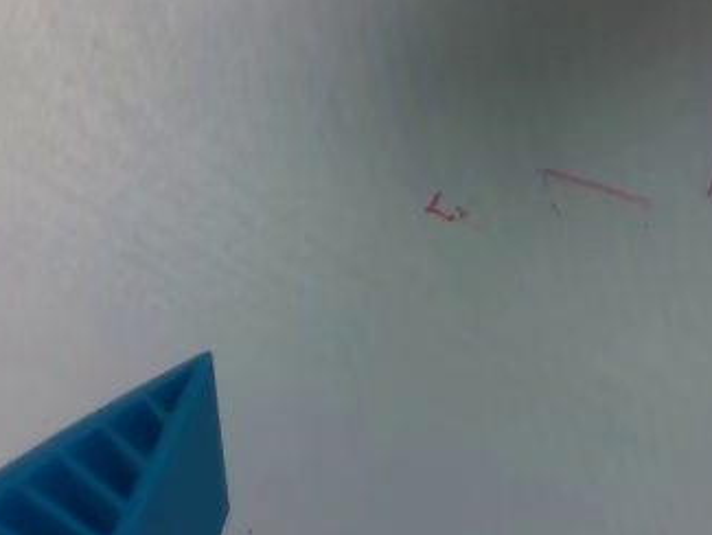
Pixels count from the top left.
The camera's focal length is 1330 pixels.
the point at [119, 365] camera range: 0.430 m.
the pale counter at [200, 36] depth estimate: 0.386 m.
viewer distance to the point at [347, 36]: 0.383 m.
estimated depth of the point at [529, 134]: 0.391 m.
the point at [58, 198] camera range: 0.409 m.
